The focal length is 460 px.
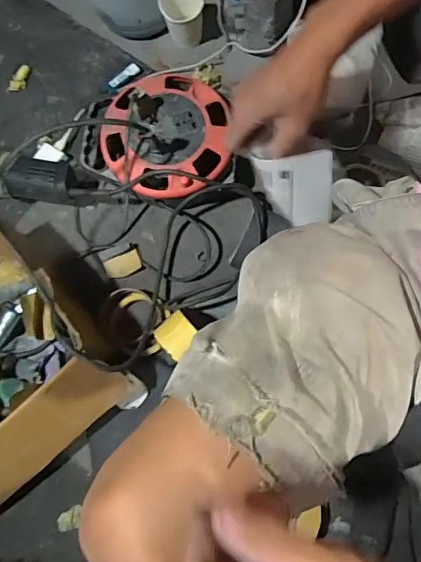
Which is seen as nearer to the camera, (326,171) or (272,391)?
(272,391)

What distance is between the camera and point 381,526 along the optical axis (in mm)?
624

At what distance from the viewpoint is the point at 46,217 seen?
2.615 ft

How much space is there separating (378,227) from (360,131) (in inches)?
19.48

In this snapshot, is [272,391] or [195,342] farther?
[195,342]

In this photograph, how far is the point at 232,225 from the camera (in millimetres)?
761

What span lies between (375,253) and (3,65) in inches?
31.18

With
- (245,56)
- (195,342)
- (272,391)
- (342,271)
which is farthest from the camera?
(245,56)

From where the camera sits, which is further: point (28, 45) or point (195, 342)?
point (28, 45)

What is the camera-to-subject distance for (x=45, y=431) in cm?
64.6

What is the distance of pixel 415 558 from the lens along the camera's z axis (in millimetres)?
646

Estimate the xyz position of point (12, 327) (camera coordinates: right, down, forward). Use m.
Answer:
(-0.291, 0.067, 0.739)

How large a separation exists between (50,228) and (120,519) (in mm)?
586

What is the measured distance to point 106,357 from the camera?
68.0cm

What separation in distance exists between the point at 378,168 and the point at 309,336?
0.534m

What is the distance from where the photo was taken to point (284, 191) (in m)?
0.488

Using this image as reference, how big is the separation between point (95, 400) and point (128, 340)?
0.317ft

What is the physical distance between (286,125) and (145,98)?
33.2 cm

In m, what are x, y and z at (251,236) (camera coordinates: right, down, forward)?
(0.072, -0.076, 0.758)

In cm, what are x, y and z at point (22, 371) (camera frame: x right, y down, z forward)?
(-26.8, 12.9, 72.1)

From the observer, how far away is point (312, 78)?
0.398 m

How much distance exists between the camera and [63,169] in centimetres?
73.1

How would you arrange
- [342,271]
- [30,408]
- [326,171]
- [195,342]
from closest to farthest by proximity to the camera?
[342,271] → [195,342] → [326,171] → [30,408]
